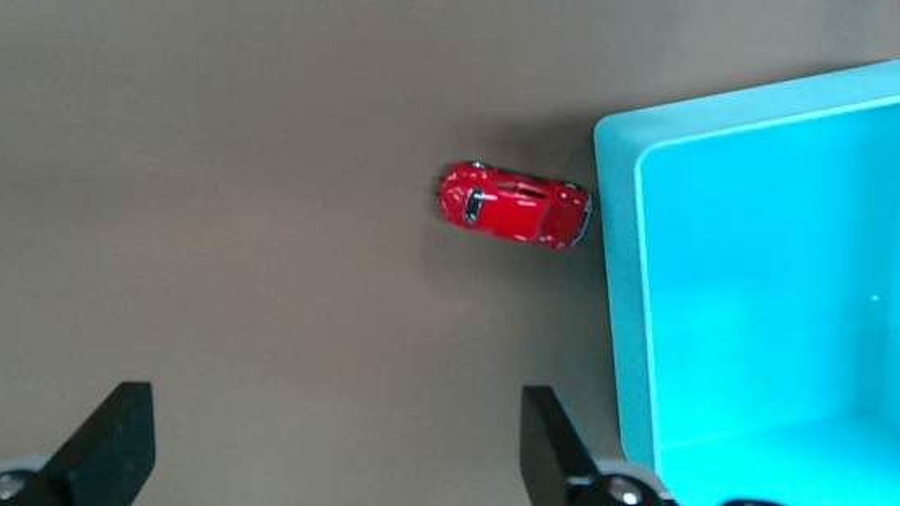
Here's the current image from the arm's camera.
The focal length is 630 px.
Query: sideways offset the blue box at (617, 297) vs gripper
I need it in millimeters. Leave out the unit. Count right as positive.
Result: +181
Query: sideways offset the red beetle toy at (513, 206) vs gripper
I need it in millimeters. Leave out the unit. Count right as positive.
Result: +101
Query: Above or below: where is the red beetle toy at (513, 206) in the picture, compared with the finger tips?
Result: above
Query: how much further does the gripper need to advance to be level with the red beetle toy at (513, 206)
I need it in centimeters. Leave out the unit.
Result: 26.8
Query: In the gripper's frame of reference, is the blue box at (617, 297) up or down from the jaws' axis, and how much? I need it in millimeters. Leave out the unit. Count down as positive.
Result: +65
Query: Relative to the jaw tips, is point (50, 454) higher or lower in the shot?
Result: lower
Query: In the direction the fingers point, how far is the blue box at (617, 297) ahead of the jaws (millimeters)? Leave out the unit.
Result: 282
